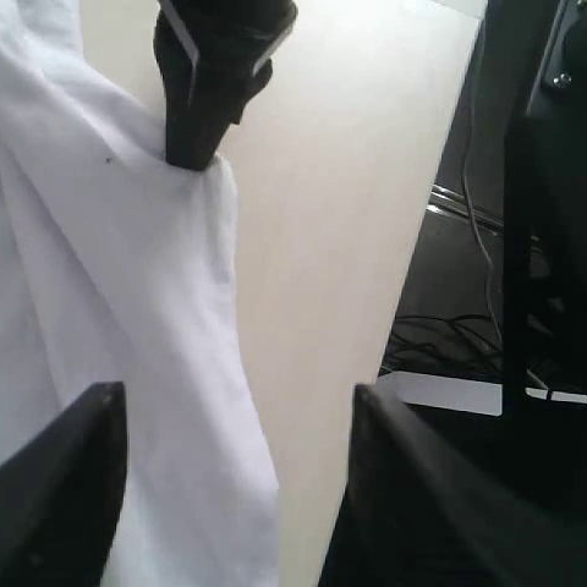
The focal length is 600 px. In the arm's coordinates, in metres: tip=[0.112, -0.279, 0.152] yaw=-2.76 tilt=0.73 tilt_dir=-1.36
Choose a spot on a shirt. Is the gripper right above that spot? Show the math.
Shirt: at (130, 319)
Spot straight below the gripper: (185, 462)
Error right in the image ≈ -0.029 m
Error up in the image ≈ 0.063 m
Image right, in the arm's axes = (cos(yaw), sin(yaw)) = (cos(-2.76), sin(-2.76)) = (-0.928, -0.372)
Image up, in the arm's axes = (-sin(yaw), cos(yaw)) = (0.372, -0.928)
Move = error right * image right + error up * image up = -0.029 * (-0.928, -0.372) + 0.063 * (0.372, -0.928) = (0.050, -0.048) m
Goal = tip + move = (0.112, -0.279) + (0.050, -0.048) = (0.162, -0.327) m
Length of the move = sqrt(0.050^2 + (-0.048)^2) = 0.069 m
Lined up (within 0.02 m)? 0.069 >= 0.02, so no
